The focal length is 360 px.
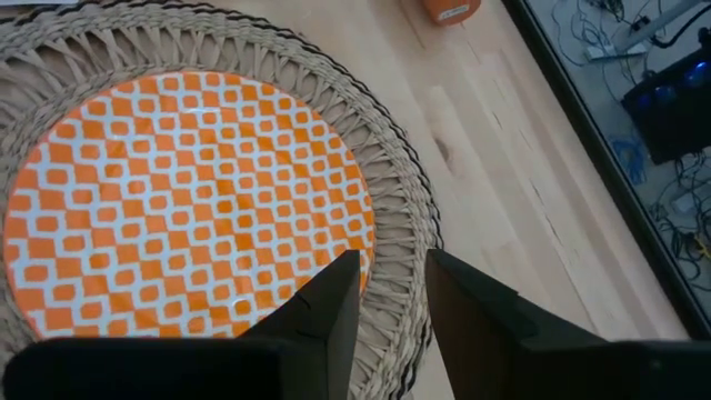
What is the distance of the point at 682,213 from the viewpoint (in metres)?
2.055

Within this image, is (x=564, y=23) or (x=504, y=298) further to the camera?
(x=564, y=23)

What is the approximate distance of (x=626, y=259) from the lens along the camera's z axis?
1.380ft

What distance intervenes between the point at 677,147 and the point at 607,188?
2217 millimetres

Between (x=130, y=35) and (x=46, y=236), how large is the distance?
15.9cm

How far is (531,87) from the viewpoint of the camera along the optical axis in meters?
0.458

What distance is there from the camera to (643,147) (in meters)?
2.127

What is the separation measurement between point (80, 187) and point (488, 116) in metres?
0.379

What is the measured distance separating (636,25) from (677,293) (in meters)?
3.038

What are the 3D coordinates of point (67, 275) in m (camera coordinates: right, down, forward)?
(-0.160, 0.040, 0.196)

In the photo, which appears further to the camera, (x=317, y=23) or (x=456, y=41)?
(x=456, y=41)

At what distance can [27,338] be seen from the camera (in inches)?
7.45

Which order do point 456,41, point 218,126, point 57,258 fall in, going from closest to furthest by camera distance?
1. point 57,258
2. point 218,126
3. point 456,41

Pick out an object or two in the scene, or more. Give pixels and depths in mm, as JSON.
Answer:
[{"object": "orange-patterned plate", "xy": [182, 200], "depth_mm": 234}]

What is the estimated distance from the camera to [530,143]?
41.9cm

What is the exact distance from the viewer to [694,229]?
2.045m

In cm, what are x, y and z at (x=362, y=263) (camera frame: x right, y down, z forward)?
(0.4, 4.5, 26.3)

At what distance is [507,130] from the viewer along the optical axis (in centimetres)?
41.0
